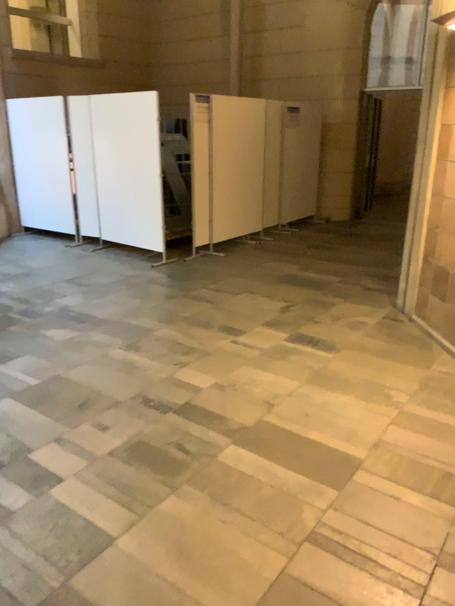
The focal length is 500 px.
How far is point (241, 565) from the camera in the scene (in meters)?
1.86

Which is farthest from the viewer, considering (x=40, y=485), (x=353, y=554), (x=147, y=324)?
(x=147, y=324)

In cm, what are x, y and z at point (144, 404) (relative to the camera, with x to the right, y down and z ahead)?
(-48, 63, 292)

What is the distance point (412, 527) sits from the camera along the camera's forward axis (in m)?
2.04

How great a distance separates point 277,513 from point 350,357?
167 centimetres

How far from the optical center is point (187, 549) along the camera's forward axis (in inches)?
75.9

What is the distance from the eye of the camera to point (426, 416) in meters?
2.82

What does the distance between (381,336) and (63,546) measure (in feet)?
9.16

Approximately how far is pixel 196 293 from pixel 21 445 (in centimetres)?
258

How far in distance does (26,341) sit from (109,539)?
221 centimetres

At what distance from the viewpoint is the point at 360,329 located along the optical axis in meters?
4.06

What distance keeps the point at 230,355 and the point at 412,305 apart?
5.66 feet

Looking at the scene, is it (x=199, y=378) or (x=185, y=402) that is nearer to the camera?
(x=185, y=402)

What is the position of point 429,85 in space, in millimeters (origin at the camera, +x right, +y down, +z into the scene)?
(1550, -1619, 3830)

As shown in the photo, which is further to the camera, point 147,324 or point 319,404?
point 147,324

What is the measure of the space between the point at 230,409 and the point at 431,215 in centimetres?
232

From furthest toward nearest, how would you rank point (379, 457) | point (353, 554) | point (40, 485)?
point (379, 457)
point (40, 485)
point (353, 554)

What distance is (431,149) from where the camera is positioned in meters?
3.87

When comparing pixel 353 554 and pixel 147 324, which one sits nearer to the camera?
pixel 353 554

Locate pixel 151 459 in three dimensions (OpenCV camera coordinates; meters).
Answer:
(-0.37, 0.80, 2.44)

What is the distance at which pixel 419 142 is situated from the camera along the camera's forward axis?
4.05m

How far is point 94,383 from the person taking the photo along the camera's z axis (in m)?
3.16

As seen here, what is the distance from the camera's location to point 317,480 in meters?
2.31
